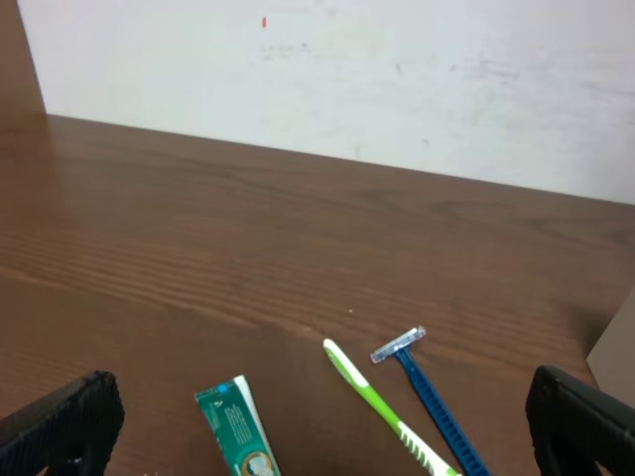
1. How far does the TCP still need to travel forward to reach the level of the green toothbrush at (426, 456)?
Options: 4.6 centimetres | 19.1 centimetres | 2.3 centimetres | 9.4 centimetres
9.4 centimetres
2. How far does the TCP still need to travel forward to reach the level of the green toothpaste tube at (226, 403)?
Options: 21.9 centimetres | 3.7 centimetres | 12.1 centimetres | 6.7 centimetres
12.1 centimetres
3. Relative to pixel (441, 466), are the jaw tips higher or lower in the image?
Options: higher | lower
higher
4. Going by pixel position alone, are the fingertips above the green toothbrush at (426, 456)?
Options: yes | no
yes
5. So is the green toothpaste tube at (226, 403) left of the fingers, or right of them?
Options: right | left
left
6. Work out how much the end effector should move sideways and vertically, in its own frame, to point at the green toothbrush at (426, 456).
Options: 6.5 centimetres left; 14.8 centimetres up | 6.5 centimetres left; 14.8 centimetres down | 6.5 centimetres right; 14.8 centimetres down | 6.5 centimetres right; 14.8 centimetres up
6.5 centimetres right; 14.8 centimetres down
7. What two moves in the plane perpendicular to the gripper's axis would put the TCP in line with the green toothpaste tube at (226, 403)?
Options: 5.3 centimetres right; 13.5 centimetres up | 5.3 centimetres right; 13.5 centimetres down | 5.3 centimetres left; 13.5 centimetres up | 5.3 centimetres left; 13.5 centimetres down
5.3 centimetres left; 13.5 centimetres down
